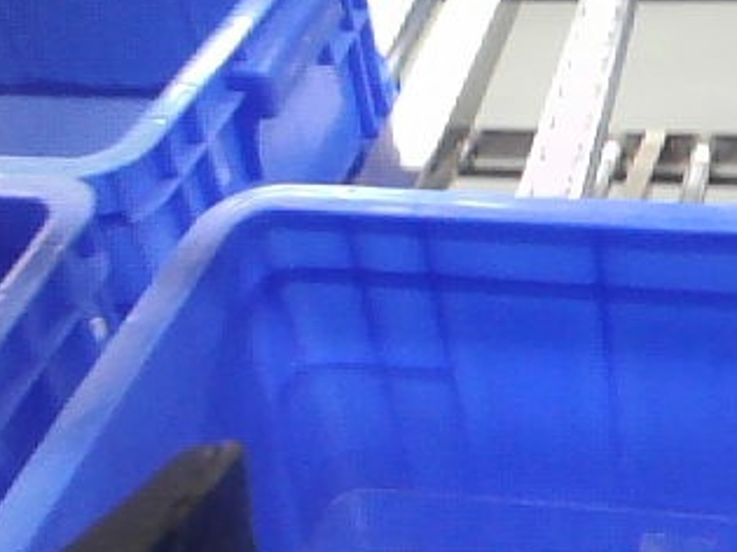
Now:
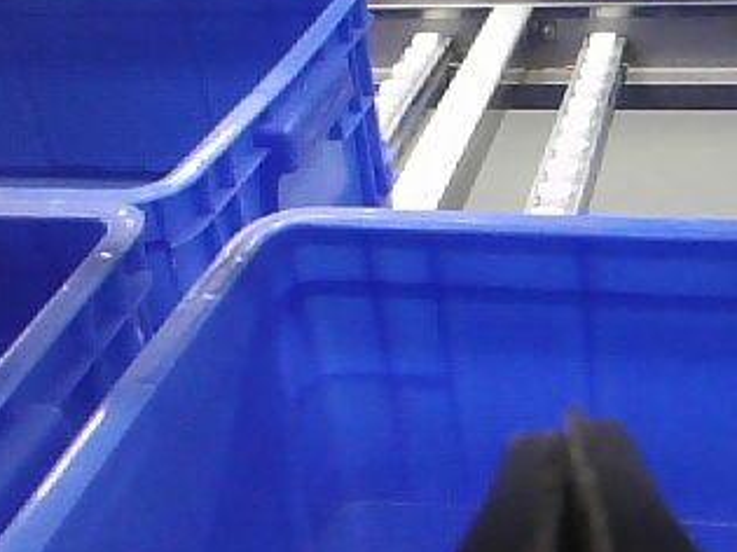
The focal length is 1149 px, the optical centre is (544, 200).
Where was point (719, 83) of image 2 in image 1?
out of view
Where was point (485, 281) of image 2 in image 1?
[487, 272]
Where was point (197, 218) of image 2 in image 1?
[161, 184]
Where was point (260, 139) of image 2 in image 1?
[234, 81]
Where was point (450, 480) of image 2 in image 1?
[454, 471]
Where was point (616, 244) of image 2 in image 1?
[638, 236]
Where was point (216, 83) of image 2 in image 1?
out of view
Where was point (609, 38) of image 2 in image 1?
out of view
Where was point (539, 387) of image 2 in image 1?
[550, 381]
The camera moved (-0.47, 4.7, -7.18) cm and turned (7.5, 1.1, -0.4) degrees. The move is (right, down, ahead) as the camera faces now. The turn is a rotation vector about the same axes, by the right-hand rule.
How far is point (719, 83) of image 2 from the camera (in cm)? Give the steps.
Same point in image 1: out of view, so can't triangulate
Depth ≈ 112.0 cm
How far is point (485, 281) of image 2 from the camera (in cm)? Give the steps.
Same point in image 1: (487, 272)
Lens distortion: small
Without the rotation = (487, 272) rotated by (-7.5, -1.1, 0.4) degrees = (463, 425)
Disparity in y = 425 - 281 = 144 px
Pixels from centre = 425 - 200 = 225 px
Depth = (focal length * move down - pixels from centre * move ahead) / disparity = (1149 * 4.7 - 225 * (-7.18)) / 144 = (5400.3 - (-1615.5)) / 144 = 7015.8 / 144 = 48.7 cm
